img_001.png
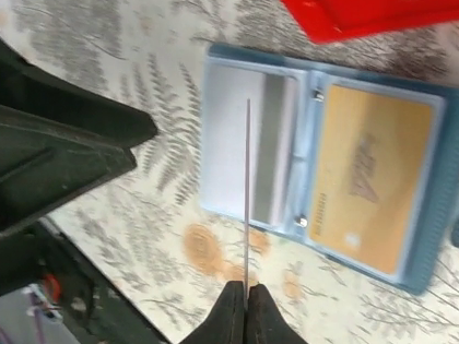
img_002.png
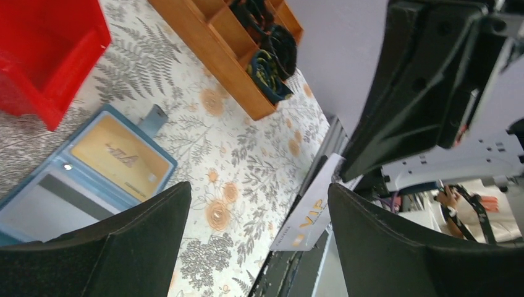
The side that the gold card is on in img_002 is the left.
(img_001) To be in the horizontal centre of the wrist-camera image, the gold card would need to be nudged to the left.
